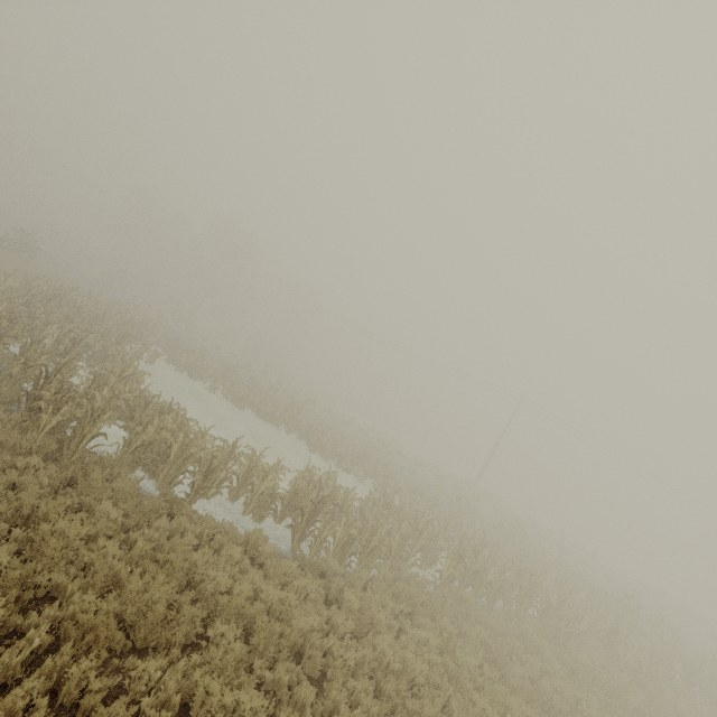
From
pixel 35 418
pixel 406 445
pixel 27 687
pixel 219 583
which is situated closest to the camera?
pixel 27 687

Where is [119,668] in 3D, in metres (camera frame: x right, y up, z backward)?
(-3.26, -4.22, -4.88)

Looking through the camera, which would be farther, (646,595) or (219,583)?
(646,595)

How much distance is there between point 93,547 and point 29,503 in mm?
1305

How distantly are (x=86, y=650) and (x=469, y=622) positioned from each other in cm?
1000

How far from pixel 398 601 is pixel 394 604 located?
16.9 inches

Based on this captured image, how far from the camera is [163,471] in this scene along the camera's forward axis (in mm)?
9273

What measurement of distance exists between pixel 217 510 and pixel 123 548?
141 inches

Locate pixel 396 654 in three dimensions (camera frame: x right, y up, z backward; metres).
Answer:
(0.75, -5.91, -7.14)

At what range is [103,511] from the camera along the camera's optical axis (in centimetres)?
699

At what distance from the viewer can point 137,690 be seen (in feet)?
15.4

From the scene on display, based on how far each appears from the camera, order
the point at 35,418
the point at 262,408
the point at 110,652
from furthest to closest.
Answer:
1. the point at 262,408
2. the point at 35,418
3. the point at 110,652

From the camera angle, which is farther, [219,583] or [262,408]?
[262,408]

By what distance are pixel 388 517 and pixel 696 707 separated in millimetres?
13420

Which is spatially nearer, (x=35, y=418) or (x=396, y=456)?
(x=35, y=418)

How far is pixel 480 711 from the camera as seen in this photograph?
22.4 ft

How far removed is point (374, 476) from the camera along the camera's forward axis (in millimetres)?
23609

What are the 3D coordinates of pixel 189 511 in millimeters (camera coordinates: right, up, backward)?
(-4042, -3666, -8594)

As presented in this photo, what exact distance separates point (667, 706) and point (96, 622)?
1815 centimetres

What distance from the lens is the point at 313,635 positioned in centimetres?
680

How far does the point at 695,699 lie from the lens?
14453 mm
